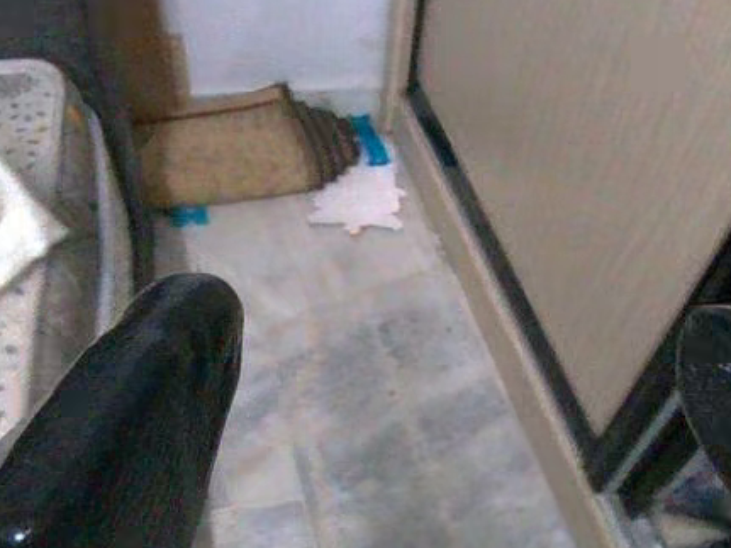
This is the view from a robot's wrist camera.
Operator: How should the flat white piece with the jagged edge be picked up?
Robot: Gently, by pinching an edge
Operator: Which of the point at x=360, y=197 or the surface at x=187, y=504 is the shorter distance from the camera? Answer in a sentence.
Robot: The surface at x=187, y=504 is in front.
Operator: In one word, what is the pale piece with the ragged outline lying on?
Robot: Floor
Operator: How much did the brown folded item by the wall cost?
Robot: I can't tell its price from a photo.
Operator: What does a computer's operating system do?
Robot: It manages the computer's hardware and lets other programs run on it.
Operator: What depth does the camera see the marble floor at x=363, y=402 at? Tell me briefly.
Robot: 98.3 cm or so.
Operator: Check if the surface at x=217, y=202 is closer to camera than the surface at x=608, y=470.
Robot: nope
